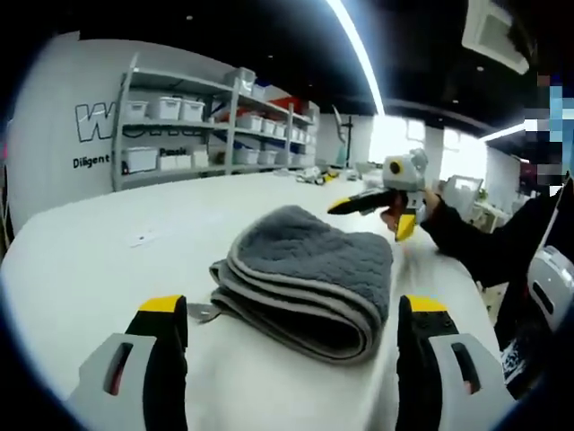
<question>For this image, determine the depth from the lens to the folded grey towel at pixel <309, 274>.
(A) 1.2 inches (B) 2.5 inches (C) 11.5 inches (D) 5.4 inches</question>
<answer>D</answer>
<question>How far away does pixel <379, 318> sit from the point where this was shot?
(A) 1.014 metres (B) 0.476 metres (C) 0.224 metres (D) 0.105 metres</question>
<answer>D</answer>
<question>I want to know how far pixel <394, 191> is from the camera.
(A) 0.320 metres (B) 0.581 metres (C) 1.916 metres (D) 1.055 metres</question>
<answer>A</answer>
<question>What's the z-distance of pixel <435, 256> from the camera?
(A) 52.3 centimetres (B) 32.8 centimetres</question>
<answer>B</answer>
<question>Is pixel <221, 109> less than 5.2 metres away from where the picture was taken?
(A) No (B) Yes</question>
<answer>B</answer>
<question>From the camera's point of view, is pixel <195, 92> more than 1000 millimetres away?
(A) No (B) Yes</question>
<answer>B</answer>
